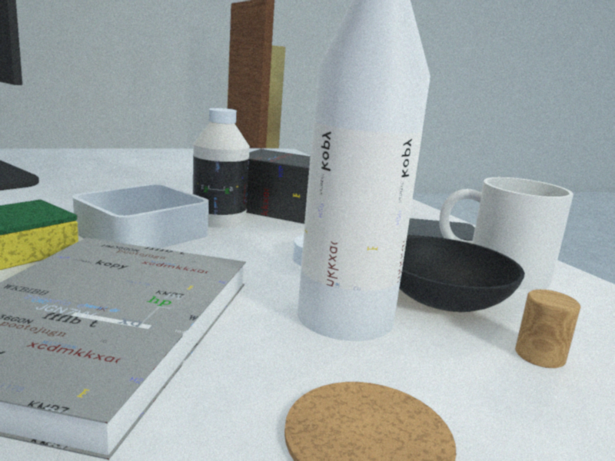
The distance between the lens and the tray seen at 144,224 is 50.7 cm.
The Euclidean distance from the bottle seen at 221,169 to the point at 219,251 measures 10.2 cm.
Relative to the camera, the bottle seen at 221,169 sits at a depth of 58.5 cm.
